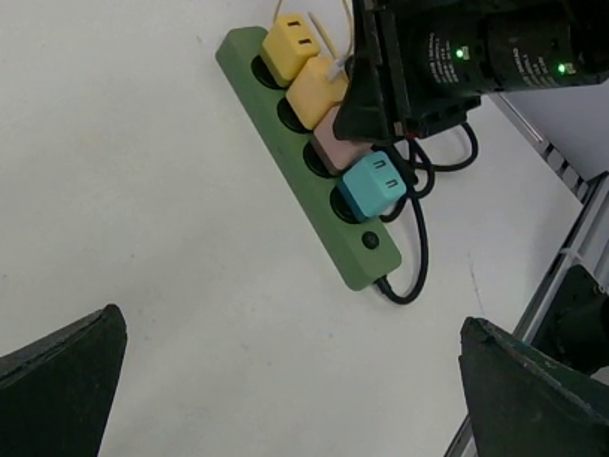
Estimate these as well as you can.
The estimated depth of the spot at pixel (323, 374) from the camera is 451mm.
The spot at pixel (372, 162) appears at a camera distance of 463mm.
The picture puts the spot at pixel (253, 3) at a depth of 588mm.
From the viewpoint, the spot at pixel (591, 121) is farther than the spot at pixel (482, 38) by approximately 416mm.
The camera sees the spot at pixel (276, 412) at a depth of 420mm.
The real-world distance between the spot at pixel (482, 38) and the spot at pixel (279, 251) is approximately 231mm.
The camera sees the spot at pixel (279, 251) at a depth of 480mm.
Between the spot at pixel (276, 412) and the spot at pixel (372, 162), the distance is 205mm.
